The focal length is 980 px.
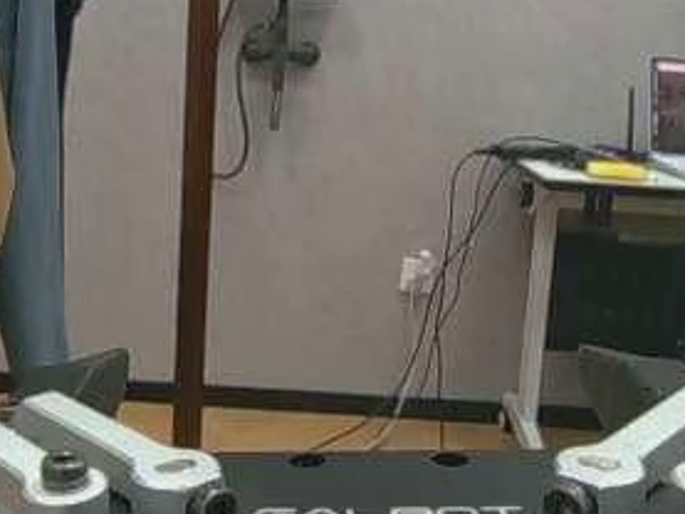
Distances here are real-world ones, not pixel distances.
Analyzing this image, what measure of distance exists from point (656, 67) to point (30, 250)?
1613 mm

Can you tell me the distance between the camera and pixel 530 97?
7.820ft

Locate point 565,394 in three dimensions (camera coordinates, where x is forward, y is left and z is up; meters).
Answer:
(2.447, -0.542, -0.329)

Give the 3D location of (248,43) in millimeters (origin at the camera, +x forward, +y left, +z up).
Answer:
(2281, 224, 512)

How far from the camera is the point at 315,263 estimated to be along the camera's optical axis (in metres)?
2.46

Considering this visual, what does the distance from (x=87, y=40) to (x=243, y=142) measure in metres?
0.45

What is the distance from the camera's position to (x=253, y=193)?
2.41 metres

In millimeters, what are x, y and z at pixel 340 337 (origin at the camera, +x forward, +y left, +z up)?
(2507, 7, -199)

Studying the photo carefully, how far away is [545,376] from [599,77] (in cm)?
74.3

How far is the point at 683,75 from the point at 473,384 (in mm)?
922

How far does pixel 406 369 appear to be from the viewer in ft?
8.30

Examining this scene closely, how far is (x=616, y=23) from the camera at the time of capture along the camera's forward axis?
234.9 cm

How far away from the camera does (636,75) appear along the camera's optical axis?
2.38 m

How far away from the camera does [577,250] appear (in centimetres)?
225.6

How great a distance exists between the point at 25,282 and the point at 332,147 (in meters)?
1.41

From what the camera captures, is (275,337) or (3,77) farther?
(275,337)

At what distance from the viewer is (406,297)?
8.172 feet

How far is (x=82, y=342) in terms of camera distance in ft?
8.06

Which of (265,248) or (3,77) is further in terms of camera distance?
(265,248)

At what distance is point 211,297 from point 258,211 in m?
0.25
